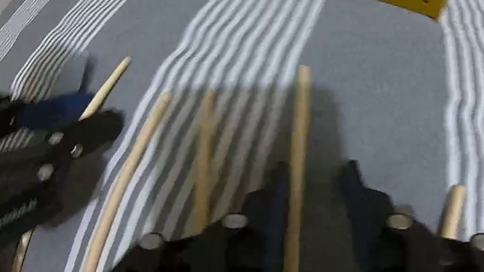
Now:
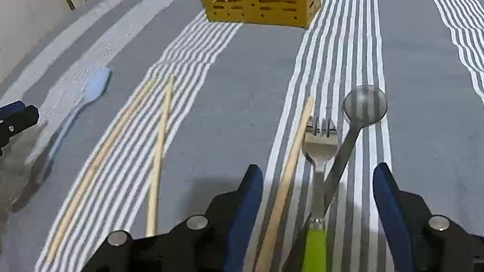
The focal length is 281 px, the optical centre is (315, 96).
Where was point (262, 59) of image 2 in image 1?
[387, 80]
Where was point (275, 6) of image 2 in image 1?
out of view
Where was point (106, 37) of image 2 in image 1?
out of view
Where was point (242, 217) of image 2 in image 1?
on the gripper
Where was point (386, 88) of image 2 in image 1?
out of view
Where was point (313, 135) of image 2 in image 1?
out of view
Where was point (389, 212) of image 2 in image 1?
on the gripper
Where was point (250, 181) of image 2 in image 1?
on the gripper
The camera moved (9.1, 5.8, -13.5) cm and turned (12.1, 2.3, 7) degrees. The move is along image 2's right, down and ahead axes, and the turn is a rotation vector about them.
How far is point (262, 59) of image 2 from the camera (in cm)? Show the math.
In image 1: (387, 80)
Lens distortion: small
Without the rotation = (387, 80) rotated by (-12.1, -2.3, -7) degrees = (377, 131)
Parallax in x = 377 - 262 = 115 px
Pixels from centre = 377 - 315 = 62 px
Depth = (focal length · move right - pixels from centre · move ahead) / parallax = (281 · 9.1 - 62 · (-13.5)) / 115 = (2557.1 - (-837)) / 115 = 3394.1 / 115 = 29.5 cm
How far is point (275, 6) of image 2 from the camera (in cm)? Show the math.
In image 1: out of view, so can't triangulate
Depth by eye ≈ 32.9 cm
